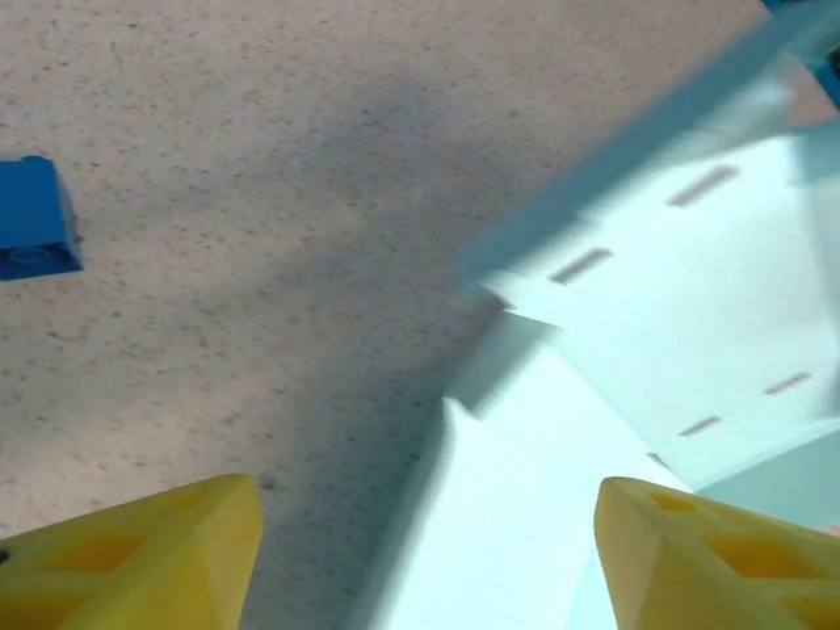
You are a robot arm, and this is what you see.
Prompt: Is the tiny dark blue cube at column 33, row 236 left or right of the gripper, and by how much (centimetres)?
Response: left by 15.7

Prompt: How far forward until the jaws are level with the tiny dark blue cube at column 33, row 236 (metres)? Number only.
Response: 0.123

